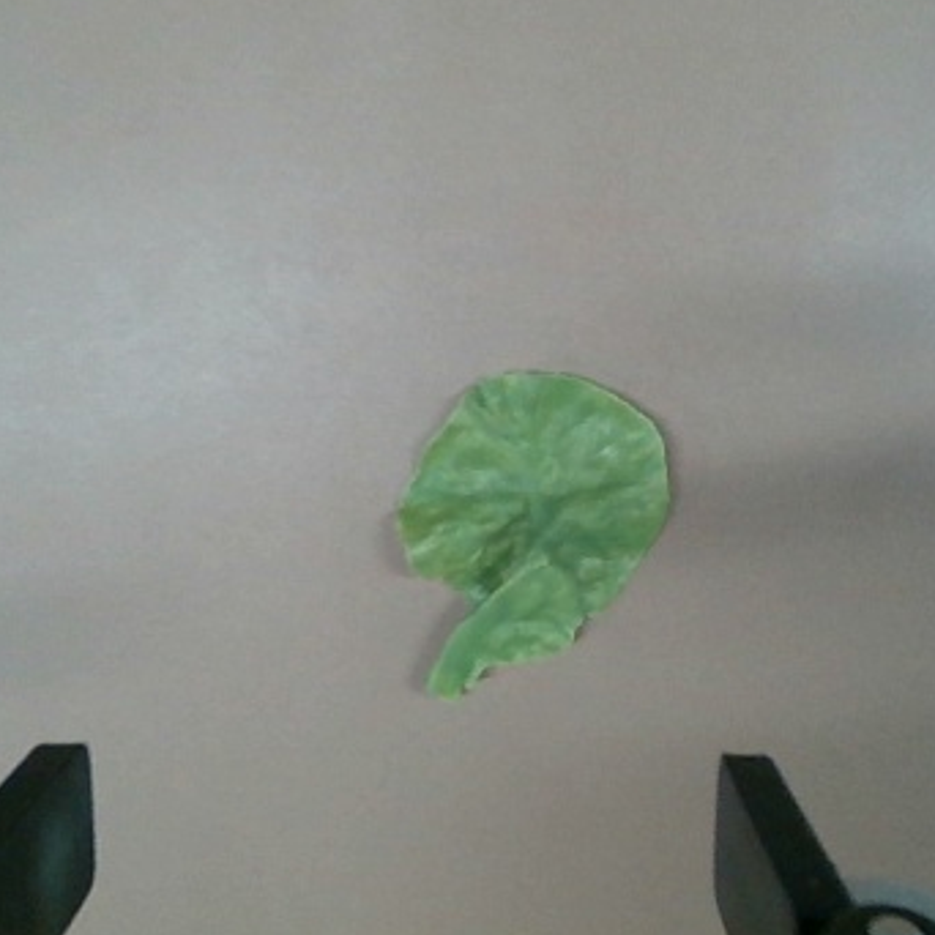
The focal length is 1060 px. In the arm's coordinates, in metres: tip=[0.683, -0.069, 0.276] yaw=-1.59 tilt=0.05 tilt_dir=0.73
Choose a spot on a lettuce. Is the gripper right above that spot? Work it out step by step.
Lettuce: pixel (534, 515)
Where the gripper would land: (474, 520)
Gap right in the picture ≈ 0.025 m
Gap up in the picture ≈ 0.002 m
Picture right, in the arm's axes = (cos(yaw), sin(yaw)) = (cos(-1.59), sin(-1.59)) = (-0.019, -1.000)
Picture up, in the arm's axes = (-sin(yaw), cos(yaw)) = (1.000, -0.019)
Move = gap right × picture right + gap up × picture up = 0.025 × (-0.019, -1.000) + 0.002 × (1.000, -0.019) = (0.002, -0.025) m
Target = tip + move = (0.683, -0.069) + (0.002, -0.025) = (0.685, -0.094) m
Length of the move = √(0.002² + (-0.025)²) = 0.025 m
Lined up (within 0.02 m)? 0.025 ≥ 0.02, so no
